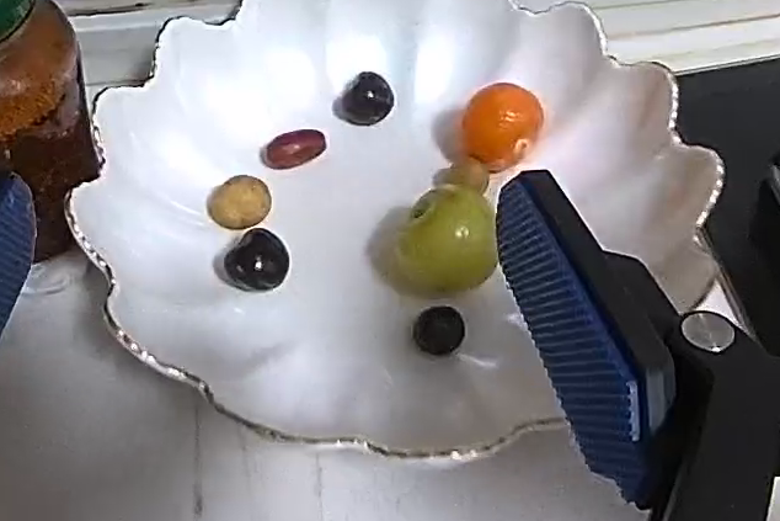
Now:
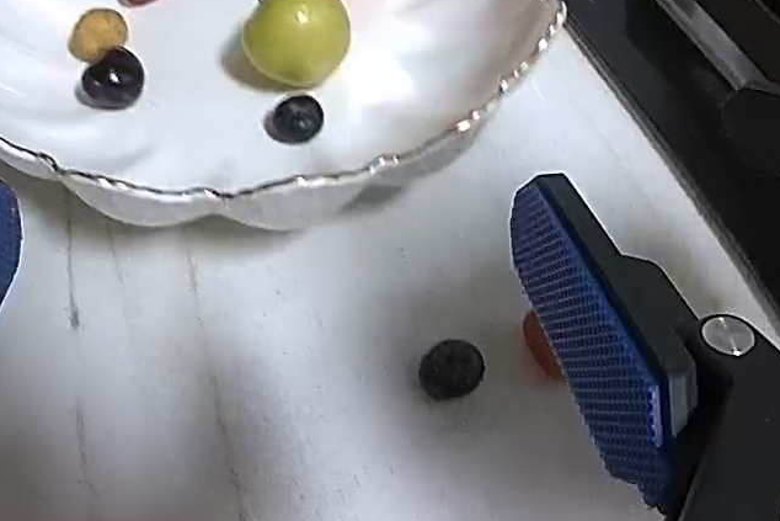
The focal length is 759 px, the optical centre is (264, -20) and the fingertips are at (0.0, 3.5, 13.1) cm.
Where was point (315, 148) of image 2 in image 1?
[453, 364]
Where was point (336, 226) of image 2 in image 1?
[467, 461]
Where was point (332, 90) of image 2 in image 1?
[475, 301]
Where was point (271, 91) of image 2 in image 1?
[415, 297]
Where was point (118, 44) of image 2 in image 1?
[262, 220]
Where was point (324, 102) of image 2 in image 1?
[466, 315]
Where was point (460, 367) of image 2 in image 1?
out of view
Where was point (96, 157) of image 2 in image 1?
[232, 351]
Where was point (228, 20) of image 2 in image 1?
[376, 205]
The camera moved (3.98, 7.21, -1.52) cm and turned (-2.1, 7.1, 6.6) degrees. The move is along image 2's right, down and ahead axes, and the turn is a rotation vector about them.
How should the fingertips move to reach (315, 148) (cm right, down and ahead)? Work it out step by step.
Match in image 1: (453, 364)
Lens distortion: too large to triangulate
Depth ≈ 31.3 cm
Right of the camera ≈ 2.2 cm
Down from the camera ≈ 7.1 cm
Offset = (right, down, depth) - fingertips = (2.2, 7.1, 31.3) - (0.0, 3.5, 13.1) = (2.2, 3.6, 18.2) cm
Between the fingers? no
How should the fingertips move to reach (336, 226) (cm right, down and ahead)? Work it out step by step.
Match in image 1: (467, 461)
Lens distortion: too large to triangulate
Depth ≈ 29.2 cm
Right of the camera ≈ 2.9 cm
Down from the camera ≈ 9.8 cm
Offset = (right, down, depth) - fingertips = (2.9, 9.8, 29.2) - (0.0, 3.5, 13.1) = (2.9, 6.3, 16.1) cm
Between the fingers? no
